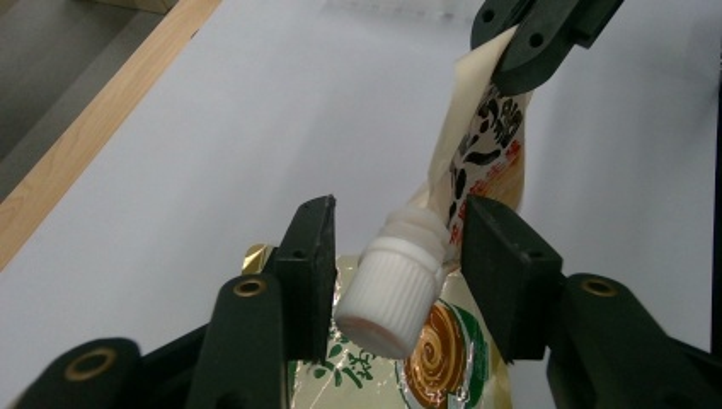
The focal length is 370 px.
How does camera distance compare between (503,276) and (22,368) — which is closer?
(503,276)

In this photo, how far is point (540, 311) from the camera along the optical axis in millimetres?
74

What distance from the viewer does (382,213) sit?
0.925 feet

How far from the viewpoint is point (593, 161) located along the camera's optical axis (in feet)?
0.910

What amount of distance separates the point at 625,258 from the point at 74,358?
0.289 meters

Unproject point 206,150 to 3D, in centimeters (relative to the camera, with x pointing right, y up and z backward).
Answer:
(-14.0, 4.9, -33.5)

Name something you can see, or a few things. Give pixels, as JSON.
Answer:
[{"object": "spouted pouch", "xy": [484, 140]}]

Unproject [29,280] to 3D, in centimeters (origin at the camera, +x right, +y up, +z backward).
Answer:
(-27.2, -6.2, -30.0)

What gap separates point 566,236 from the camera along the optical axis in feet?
0.837

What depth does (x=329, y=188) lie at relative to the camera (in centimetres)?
29.9

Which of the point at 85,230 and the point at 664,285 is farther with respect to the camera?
the point at 85,230

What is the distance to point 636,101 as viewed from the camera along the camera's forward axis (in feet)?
0.971

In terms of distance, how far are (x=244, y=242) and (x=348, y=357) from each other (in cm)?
12.0

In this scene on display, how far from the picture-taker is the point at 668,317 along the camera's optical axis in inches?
8.83

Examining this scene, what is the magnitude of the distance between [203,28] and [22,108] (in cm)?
140.0

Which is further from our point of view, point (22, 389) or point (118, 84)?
point (118, 84)

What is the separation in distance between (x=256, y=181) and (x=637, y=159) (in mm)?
298

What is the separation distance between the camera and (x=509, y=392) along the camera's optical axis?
215 mm
